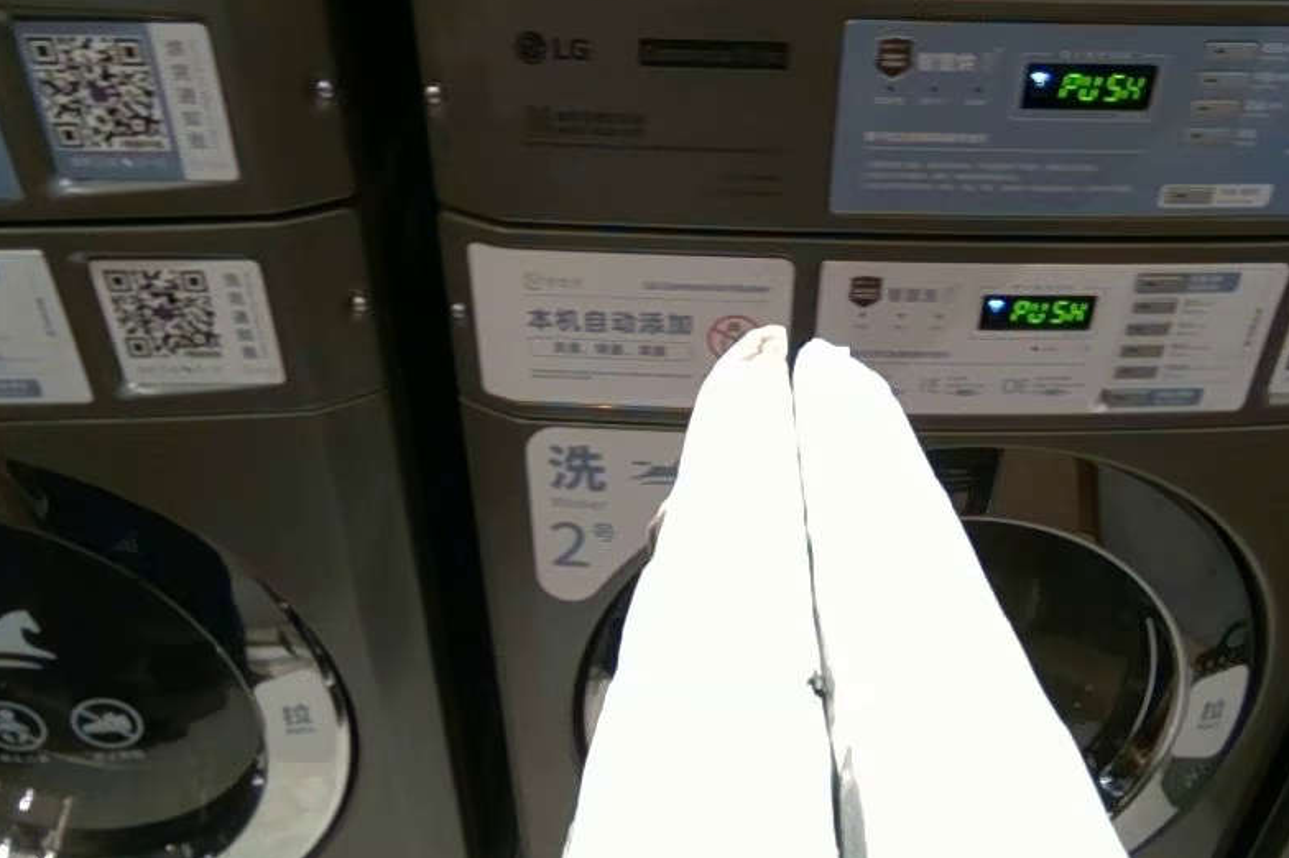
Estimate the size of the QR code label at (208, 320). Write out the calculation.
Physical size: about 9.9 cm
Endpoints: (109, 328), (272, 316)
Size in pixels = sqrt((272 - 109)^2 + (328 - 316)^2) = 163 px
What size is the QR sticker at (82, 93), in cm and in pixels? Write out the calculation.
Physical size: about 6.4 cm
Endpoints: (38, 93), (160, 93)
Size in pixels = 160 - 38 = 122 px
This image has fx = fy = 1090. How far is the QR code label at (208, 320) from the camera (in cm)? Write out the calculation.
Distance = focal length * physical size / size in pixels = 1090 * 9.9 / 163 = 66.2 cm
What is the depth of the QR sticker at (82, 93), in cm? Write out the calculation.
Distance = focal length * physical size / size in pixels = 1090 * 6.4 / 122 = 57.2 cm
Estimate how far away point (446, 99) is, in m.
0.591
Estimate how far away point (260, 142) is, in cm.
59.9
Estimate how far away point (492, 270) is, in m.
0.641
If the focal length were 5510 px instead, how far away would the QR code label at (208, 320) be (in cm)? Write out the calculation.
Distance = focal length * physical size / size in pixels = 5510 * 9.9 / 163 = 334.7 cm
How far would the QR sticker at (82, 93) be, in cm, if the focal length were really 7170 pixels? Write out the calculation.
Distance = focal length * physical size / size in pixels = 7170 * 6.4 / 122 = 376.1 cm
